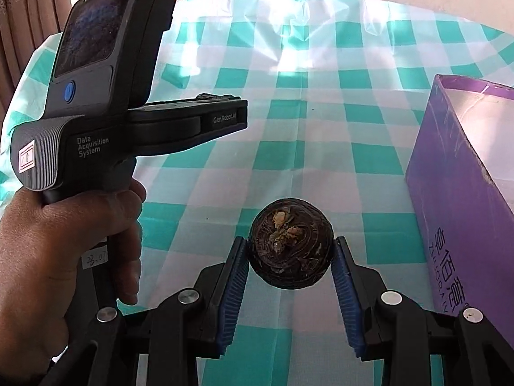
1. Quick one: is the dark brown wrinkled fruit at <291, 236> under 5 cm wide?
Yes.
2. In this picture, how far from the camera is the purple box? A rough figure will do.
26 cm.
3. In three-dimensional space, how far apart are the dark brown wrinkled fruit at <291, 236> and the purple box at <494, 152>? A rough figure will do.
29 cm.
